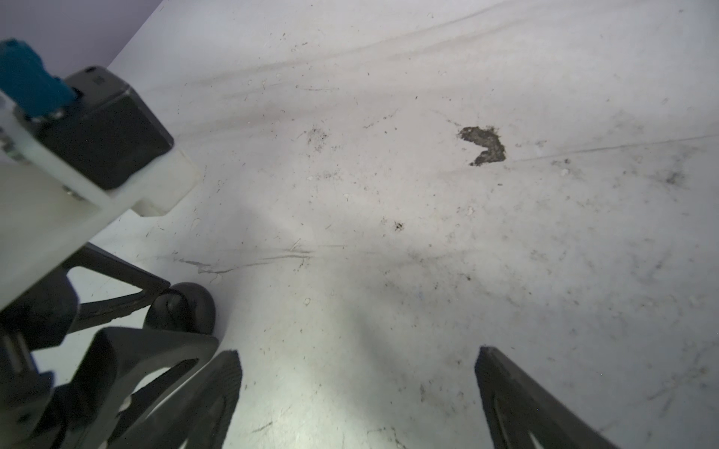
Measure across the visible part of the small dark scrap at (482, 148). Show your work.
Real size ≈ 2.5 cm
Endpoints: (478, 127), (486, 163)
Size in the image = √((486 − 478)² + (163 − 127)²) = 37 px
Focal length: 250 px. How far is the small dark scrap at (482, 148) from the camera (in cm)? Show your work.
Distance = focal length × real size ÷ size in the image = 250 × 2.5 ÷ 37 = 16.9 cm
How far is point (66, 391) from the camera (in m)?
0.095
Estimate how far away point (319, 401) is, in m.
0.139
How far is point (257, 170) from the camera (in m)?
0.212
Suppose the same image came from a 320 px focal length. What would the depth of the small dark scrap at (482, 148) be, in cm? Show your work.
Distance = focal length × real size ÷ size in the image = 320 × 2.5 ÷ 37 = 21.6 cm
